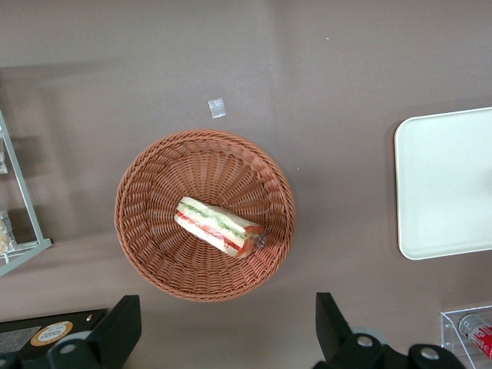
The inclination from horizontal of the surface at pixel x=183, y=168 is 5 degrees.
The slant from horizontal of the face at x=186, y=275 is 61 degrees.
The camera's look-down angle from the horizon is 80 degrees.
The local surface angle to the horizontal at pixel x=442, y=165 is 1 degree.
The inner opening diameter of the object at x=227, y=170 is 0.274m.
